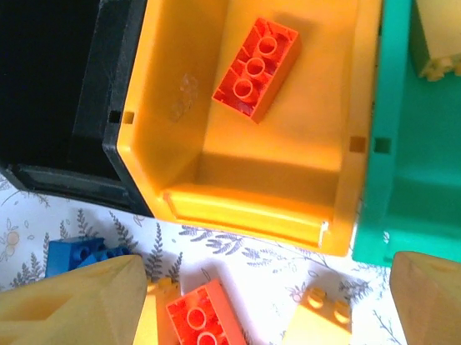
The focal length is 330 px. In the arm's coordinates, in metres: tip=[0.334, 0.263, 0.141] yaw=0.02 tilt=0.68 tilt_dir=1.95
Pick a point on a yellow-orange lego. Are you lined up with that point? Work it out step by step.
Yellow-orange lego: pixel (322, 320)
Where the gripper would land if lowered vertically: (310, 239)
Offset right in the image ~ 0.004 m
Offset up in the image ~ -0.043 m
Image right, in the arm's axes = (cos(yaw), sin(yaw)) = (cos(0.02), sin(0.02)) = (1.000, 0.020)
Image up, in the arm's axes = (-sin(yaw), cos(yaw)) = (-0.020, 1.000)
Move = offset right * image right + offset up * image up = 0.004 * (1.000, 0.020) + (-0.043) * (-0.020, 1.000) = (0.005, -0.043) m
Goal = tip + move = (0.334, 0.263) + (0.005, -0.043) = (0.339, 0.220) m
Distance to move = sqrt(0.005**2 + (-0.043)**2) = 0.043 m
Lined up (within 0.02 m)? 0.043 >= 0.02, so no
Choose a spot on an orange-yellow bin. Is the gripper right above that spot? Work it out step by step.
Orange-yellow bin: pixel (281, 178)
Where the gripper would land if lowered vertically: (310, 239)
Offset right in the image ~ -0.022 m
Offset up in the image ~ 0.036 m
Image right, in the arm's axes = (cos(yaw), sin(yaw)) = (cos(0.02), sin(0.02)) = (1.000, 0.020)
Image up, in the arm's axes = (-sin(yaw), cos(yaw)) = (-0.020, 1.000)
Move = offset right * image right + offset up * image up = -0.022 * (1.000, 0.020) + 0.036 * (-0.020, 1.000) = (-0.023, 0.036) m
Goal = tip + move = (0.334, 0.263) + (-0.023, 0.036) = (0.311, 0.299) m
Distance to move = sqrt((-0.023)**2 + 0.036**2) = 0.043 m
Lined up (within 0.02 m)? 0.043 >= 0.02, so no
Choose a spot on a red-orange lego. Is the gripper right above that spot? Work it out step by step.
Red-orange lego: pixel (251, 82)
Where the gripper would land if lowered vertically: (310, 239)
Offset right in the image ~ -0.035 m
Offset up in the image ~ 0.097 m
Image right, in the arm's axes = (cos(yaw), sin(yaw)) = (cos(0.02), sin(0.02)) = (1.000, 0.020)
Image up, in the arm's axes = (-sin(yaw), cos(yaw)) = (-0.020, 1.000)
Move = offset right * image right + offset up * image up = -0.035 * (1.000, 0.020) + 0.097 * (-0.020, 1.000) = (-0.037, 0.096) m
Goal = tip + move = (0.334, 0.263) + (-0.037, 0.096) = (0.297, 0.359) m
Distance to move = sqrt((-0.037)**2 + 0.096**2) = 0.103 m
Lined up (within 0.02 m)? 0.103 >= 0.02, so no
